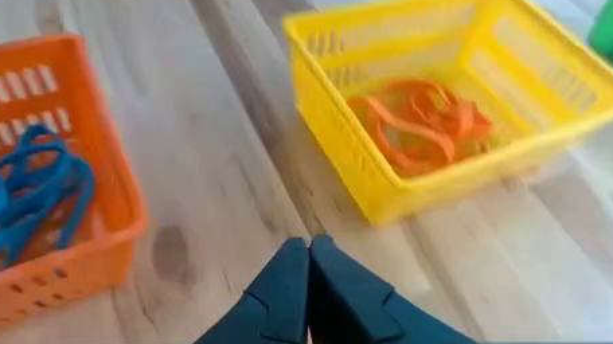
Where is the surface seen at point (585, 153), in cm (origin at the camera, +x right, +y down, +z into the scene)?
(16.9, -1.1, 28.0)

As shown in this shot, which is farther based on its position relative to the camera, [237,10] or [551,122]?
[237,10]

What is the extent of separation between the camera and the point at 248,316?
63mm

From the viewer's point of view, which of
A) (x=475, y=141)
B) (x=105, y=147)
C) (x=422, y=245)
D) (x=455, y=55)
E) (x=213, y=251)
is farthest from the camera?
(x=455, y=55)

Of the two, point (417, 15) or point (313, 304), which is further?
point (417, 15)

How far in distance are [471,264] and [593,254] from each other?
0.226 ft

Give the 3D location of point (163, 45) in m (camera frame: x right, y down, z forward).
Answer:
(-0.093, -0.083, 0.277)

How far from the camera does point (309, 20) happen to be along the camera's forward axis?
0.734 ft

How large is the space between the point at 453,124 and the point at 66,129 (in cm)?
20.4

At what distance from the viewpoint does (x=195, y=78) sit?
0.264 meters

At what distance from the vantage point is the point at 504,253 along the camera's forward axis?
8.96 inches

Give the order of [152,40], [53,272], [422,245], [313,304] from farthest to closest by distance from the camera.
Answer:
[152,40] → [422,245] → [53,272] → [313,304]

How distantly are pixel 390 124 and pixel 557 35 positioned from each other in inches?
4.08

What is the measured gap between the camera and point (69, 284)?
15.1 centimetres

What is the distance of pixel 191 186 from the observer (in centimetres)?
21.8

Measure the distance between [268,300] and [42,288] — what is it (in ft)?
0.378

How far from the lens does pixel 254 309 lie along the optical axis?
65 millimetres

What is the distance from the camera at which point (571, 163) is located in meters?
0.273

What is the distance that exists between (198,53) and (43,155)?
4.66 inches

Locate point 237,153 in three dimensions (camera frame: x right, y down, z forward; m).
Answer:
(-0.038, -0.010, 0.235)

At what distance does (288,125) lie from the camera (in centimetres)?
25.3

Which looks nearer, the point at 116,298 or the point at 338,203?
the point at 116,298

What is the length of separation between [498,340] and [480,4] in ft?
0.638
